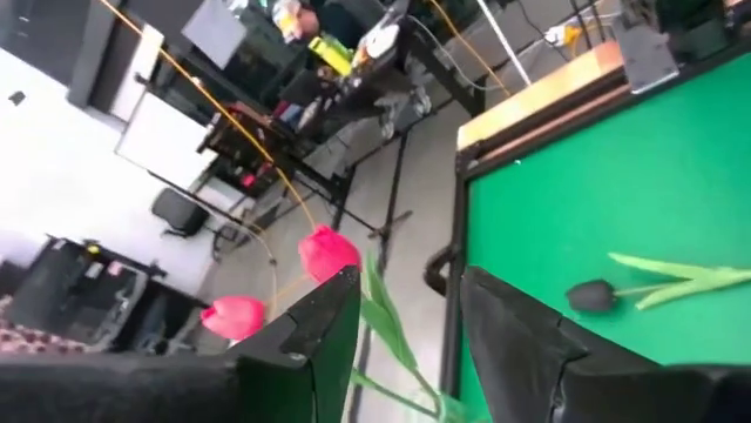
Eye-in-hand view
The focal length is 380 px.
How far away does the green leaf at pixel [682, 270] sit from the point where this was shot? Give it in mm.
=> 366
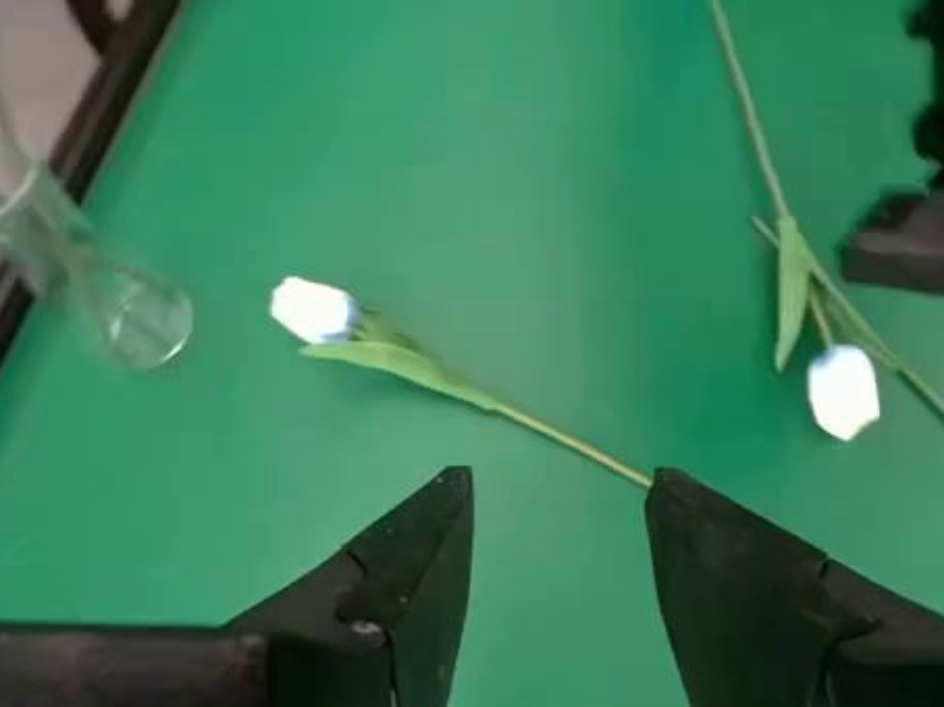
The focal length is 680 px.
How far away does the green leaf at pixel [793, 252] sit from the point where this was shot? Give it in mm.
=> 411
